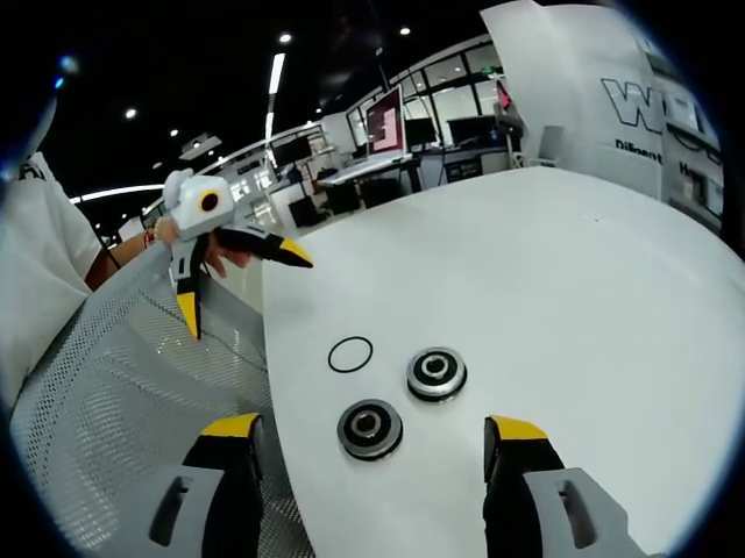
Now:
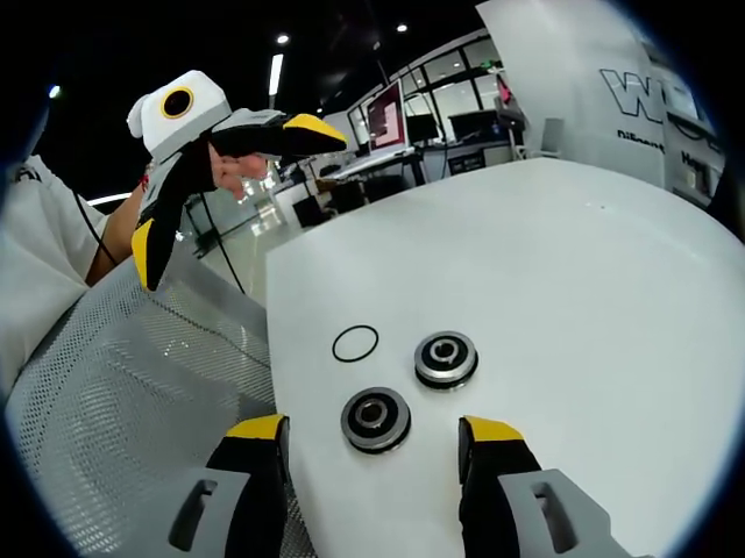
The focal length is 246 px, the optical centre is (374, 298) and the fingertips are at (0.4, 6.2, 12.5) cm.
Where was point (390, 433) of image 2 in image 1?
[383, 442]
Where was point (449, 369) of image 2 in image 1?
[440, 383]
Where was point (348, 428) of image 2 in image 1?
[344, 437]
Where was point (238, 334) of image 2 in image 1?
[230, 335]
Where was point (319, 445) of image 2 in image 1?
[316, 453]
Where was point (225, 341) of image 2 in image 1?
[215, 339]
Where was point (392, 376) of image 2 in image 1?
[386, 387]
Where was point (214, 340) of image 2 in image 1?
[206, 339]
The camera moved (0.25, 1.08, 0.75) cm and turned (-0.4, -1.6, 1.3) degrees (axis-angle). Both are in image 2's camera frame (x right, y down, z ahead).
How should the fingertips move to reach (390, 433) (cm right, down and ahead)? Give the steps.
In image 1: (383, 442)
Lens distortion: too large to triangulate
Depth ≈ 12.4 cm
Right of the camera ≈ 0.9 cm
Down from the camera ≈ 7.6 cm
From the fingertips = (right, down, depth) − fingertips = (0.9, 7.6, 12.4) − (0.4, 6.2, 12.5) = (0.5, 1.4, -0.1) cm
Between the fingers? maybe
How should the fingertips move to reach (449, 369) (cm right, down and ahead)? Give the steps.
In image 1: (440, 383)
Lens distortion: too large to triangulate
Depth ≈ 14.7 cm
Right of the camera ≈ 4.8 cm
Down from the camera ≈ 4.5 cm
From the fingertips = (right, down, depth) − fingertips = (4.8, 4.5, 14.7) − (0.4, 6.2, 12.5) = (4.4, -1.7, 2.2) cm
Between the fingers? no
